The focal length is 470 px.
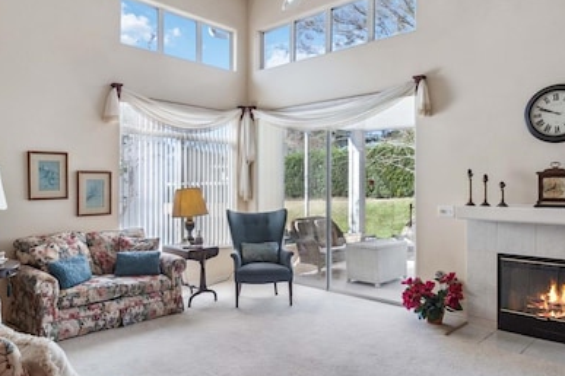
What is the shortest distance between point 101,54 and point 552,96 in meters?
4.58

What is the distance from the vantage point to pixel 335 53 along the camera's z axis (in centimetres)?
593

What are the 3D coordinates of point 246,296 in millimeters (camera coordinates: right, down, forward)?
(-449, 1323, 5617)

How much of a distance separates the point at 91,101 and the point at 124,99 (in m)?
0.37

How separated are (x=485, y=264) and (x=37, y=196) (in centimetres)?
451

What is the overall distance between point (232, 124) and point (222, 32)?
1.32m

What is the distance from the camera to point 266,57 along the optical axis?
22.5ft

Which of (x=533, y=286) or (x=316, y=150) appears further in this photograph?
(x=316, y=150)

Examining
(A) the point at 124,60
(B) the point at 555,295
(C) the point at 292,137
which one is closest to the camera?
(B) the point at 555,295

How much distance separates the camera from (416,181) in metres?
5.13

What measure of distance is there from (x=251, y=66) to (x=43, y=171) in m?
3.34

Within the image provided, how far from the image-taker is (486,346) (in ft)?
13.0

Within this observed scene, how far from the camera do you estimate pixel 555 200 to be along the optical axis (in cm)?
407

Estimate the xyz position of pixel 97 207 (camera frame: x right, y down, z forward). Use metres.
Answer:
(-2.11, 0.23, 5.23)

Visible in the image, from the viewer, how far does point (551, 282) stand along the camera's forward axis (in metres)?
4.22

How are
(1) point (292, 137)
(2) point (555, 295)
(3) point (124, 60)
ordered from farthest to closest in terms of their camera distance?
(1) point (292, 137) > (3) point (124, 60) > (2) point (555, 295)

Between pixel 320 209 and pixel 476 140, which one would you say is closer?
pixel 476 140

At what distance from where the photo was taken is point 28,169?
467cm

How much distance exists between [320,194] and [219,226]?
1529 millimetres

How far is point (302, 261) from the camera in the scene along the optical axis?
6459mm

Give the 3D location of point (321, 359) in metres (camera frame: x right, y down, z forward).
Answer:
(0.30, 1.34, 3.62)

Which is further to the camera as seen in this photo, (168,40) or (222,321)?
(168,40)

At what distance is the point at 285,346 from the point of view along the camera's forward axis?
3900mm
